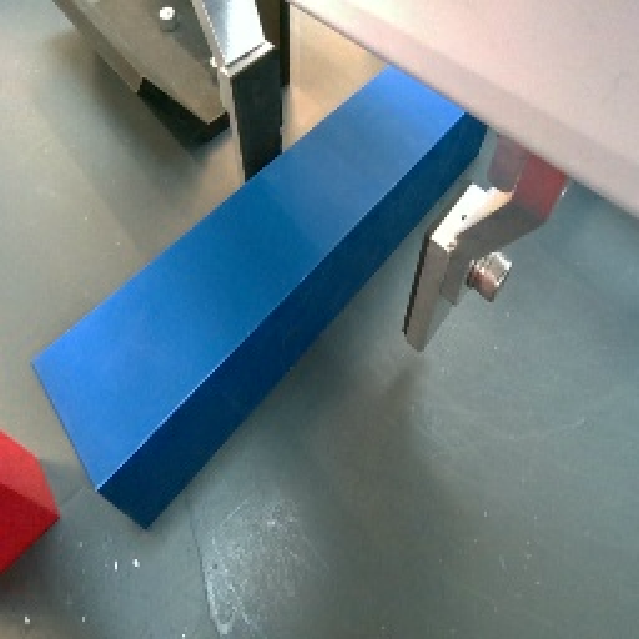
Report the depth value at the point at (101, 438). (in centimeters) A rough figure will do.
10 centimeters, roughly.
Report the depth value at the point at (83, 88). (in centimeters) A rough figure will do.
22 centimeters, roughly.
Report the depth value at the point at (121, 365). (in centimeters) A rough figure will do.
11 centimeters, roughly.
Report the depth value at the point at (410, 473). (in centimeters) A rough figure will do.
13 centimeters, roughly.
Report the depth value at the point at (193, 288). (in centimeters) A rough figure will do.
12 centimeters, roughly.
